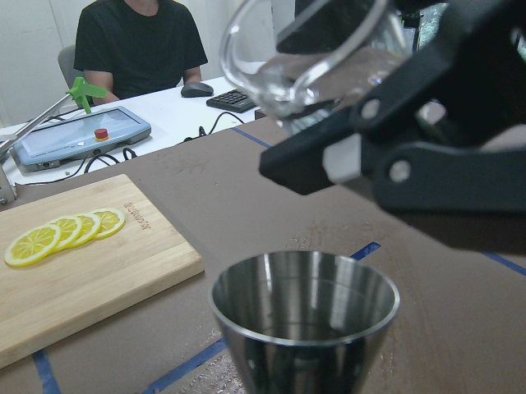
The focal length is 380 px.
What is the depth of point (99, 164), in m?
0.769
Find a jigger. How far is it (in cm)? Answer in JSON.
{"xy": [304, 318], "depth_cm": 14.2}
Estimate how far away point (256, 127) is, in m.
0.720
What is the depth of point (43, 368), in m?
0.303
